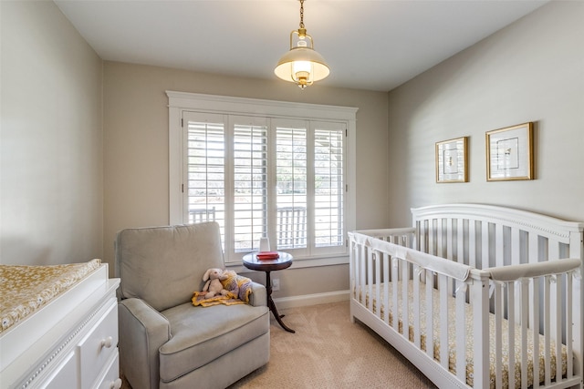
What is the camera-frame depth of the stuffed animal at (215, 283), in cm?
221.9
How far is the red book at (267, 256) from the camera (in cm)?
255.9
